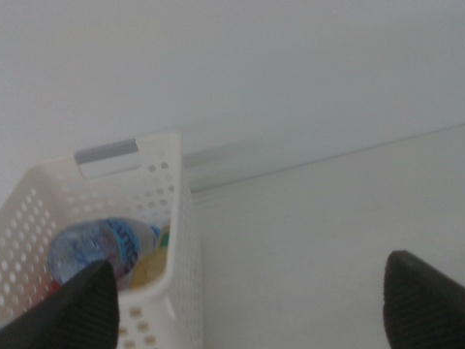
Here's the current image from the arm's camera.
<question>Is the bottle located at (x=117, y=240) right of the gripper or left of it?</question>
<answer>Left</answer>
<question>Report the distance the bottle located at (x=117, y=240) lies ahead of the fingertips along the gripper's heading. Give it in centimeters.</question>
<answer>About 28.4 cm</answer>
